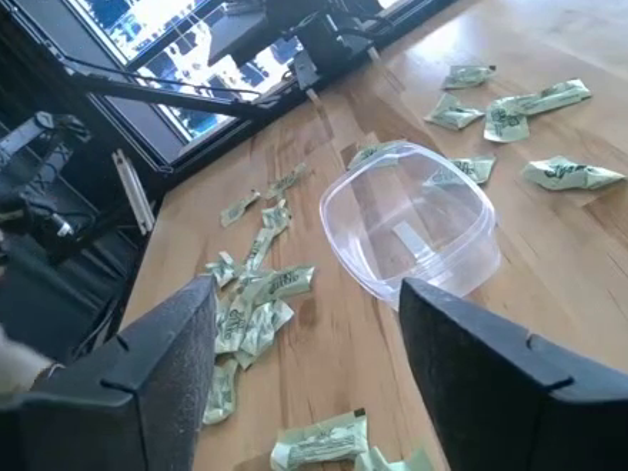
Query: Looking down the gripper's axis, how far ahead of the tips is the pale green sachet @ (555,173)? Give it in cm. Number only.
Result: 20.3
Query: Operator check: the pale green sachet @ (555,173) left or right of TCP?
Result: right
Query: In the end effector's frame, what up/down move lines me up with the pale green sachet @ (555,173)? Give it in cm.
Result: 2.6 down
